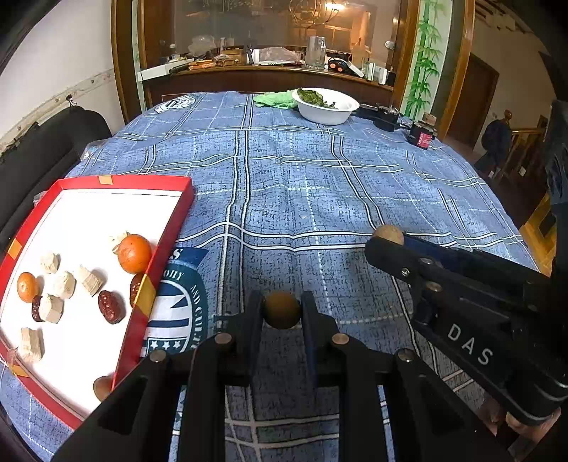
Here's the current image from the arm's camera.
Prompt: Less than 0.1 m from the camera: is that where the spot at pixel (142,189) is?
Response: no

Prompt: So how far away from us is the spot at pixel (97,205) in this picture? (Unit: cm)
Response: 20.1 cm

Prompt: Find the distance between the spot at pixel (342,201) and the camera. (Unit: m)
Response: 0.230 m

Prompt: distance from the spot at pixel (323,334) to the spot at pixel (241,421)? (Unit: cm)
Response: 7.5 cm

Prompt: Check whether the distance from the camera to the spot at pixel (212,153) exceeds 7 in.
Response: yes

